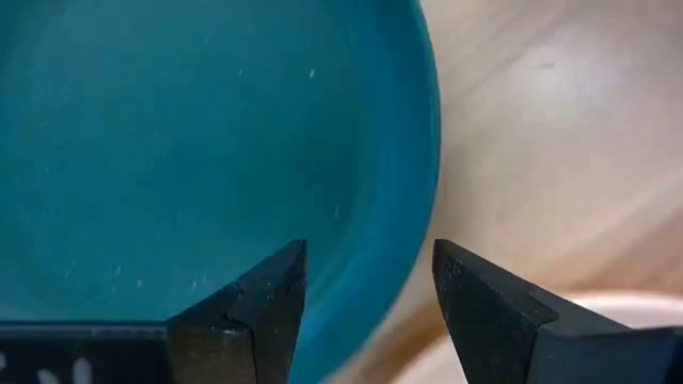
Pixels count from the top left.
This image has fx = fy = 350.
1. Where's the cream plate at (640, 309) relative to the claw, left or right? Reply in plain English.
Confirmed: right.
